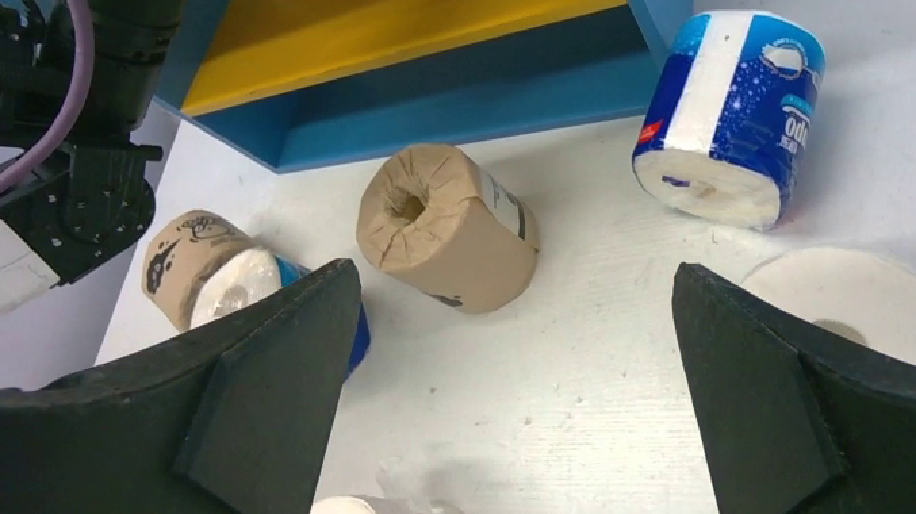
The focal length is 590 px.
Question: The gripper's maximum opening is 60 mm. Is the tan-wrapped roll at pixel 448,233 narrow enough to go between the fingers? Write 1 for yes and 0 for no.
Answer: 0

Question: Which way along the image's horizontal axis does the tan-wrapped roll at pixel 448,233 need to go to meet the tan roll at pixel 194,246? Reply with left or right.
Answer: Left

